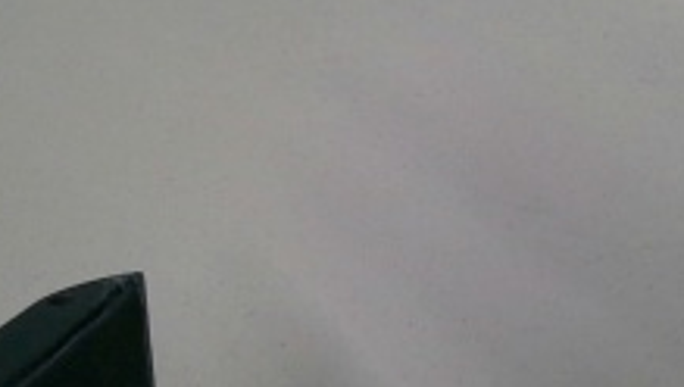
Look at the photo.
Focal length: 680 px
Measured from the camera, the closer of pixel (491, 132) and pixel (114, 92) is pixel (491, 132).
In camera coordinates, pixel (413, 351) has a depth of 14 centimetres.
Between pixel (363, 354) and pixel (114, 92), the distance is 11 centimetres.
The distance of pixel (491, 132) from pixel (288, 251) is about 6 centimetres.
